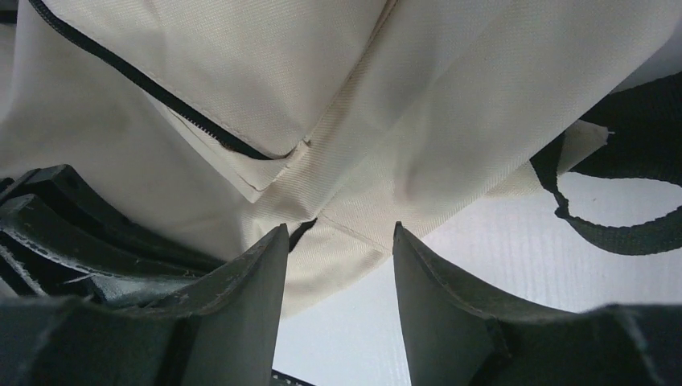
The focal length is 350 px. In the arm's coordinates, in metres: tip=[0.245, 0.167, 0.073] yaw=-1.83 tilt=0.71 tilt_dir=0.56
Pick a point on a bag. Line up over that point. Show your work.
Bag: pixel (332, 118)
Spot straight below the gripper: (379, 200)
Gap right in the image ≈ -0.015 m
Gap up in the image ≈ 0.044 m
Image right, in the arm's axes = (cos(yaw), sin(yaw)) = (cos(-1.83), sin(-1.83)) = (-0.256, -0.967)
Image up, in the arm's axes = (-sin(yaw), cos(yaw)) = (0.967, -0.256)
Move = gap right × image right + gap up × image up = -0.015 × (-0.256, -0.967) + 0.044 × (0.967, -0.256) = (0.046, 0.003) m
Target = tip + move = (0.245, 0.167) + (0.046, 0.003) = (0.291, 0.170) m
Distance to move = √(0.046² + 0.003²) = 0.046 m
Lined up before moving (within 0.02 m)? 0.046 ≥ 0.02, so no
